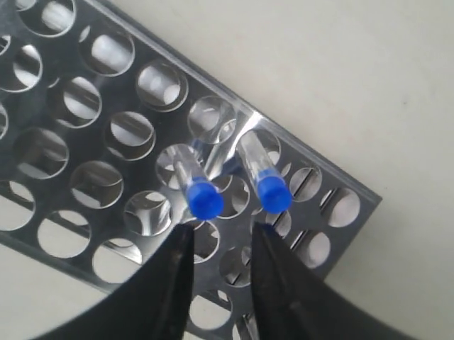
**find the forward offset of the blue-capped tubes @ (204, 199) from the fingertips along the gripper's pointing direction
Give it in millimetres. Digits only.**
10

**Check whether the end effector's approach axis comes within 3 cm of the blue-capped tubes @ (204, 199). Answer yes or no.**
yes

